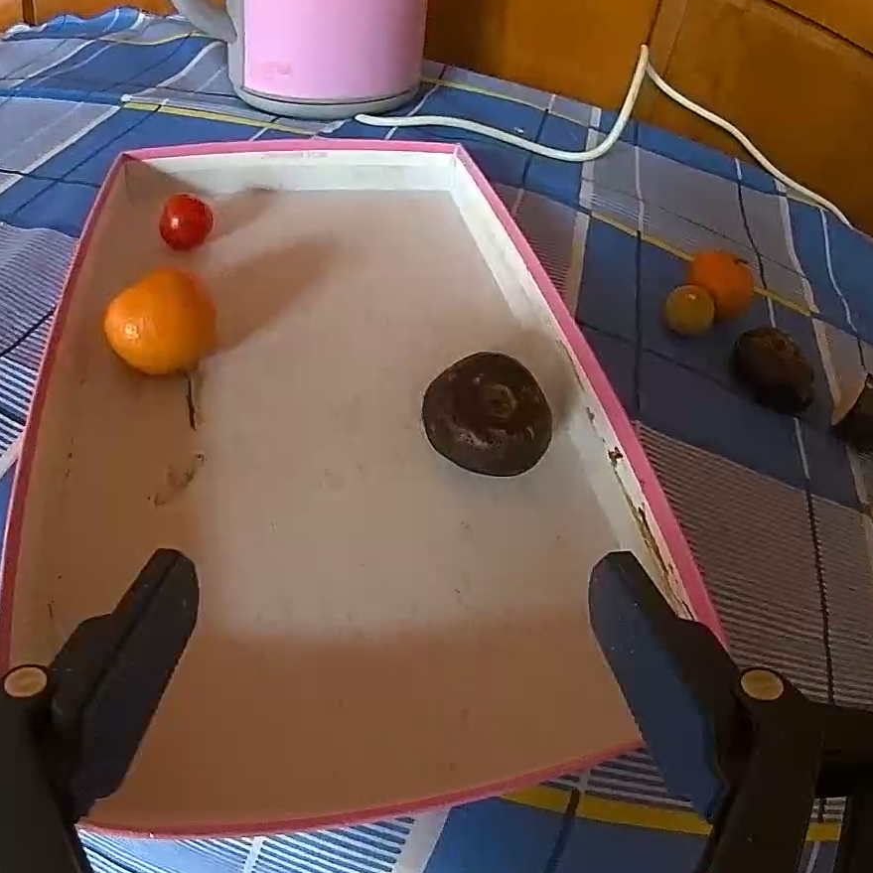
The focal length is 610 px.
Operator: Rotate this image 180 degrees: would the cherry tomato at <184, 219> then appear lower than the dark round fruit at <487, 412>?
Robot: yes
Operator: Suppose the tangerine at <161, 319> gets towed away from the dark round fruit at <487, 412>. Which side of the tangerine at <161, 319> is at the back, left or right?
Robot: right
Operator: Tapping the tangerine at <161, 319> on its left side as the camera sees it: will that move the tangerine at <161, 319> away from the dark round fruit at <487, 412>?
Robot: no
